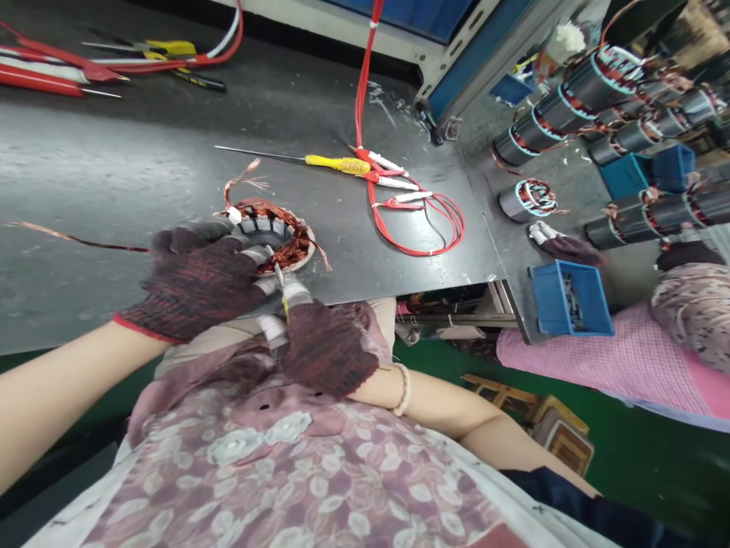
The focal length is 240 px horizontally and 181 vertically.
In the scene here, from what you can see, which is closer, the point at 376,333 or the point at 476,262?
the point at 476,262

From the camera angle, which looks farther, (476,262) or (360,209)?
(476,262)

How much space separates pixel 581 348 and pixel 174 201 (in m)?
0.873

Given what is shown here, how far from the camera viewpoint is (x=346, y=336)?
0.797 feet

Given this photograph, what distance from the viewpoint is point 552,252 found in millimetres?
520

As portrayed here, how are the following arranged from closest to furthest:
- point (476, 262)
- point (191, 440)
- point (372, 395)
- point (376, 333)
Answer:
1. point (191, 440)
2. point (372, 395)
3. point (476, 262)
4. point (376, 333)

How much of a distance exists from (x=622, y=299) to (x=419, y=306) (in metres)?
0.592

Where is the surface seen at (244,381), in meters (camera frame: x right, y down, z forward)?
(-0.137, 0.165, 0.294)

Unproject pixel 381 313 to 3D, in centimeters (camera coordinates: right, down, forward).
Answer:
(4.4, 13.3, 59.8)

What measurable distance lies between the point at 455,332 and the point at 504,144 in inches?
27.16

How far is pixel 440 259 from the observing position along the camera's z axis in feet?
1.381

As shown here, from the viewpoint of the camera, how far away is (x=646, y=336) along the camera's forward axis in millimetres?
438

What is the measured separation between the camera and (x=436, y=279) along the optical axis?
412 millimetres

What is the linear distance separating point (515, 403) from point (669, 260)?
1.012m

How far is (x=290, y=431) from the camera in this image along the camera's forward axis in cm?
20.5

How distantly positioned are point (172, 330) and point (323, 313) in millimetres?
126

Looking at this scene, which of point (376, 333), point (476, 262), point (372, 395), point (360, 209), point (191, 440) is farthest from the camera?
point (376, 333)

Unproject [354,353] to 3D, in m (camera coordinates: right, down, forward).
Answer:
(-0.009, 0.106, 0.242)

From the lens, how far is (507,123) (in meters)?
0.638

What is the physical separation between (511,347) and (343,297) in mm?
670

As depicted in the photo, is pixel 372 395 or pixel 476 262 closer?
pixel 372 395

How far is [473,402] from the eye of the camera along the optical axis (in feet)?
0.893

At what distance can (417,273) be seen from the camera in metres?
0.404
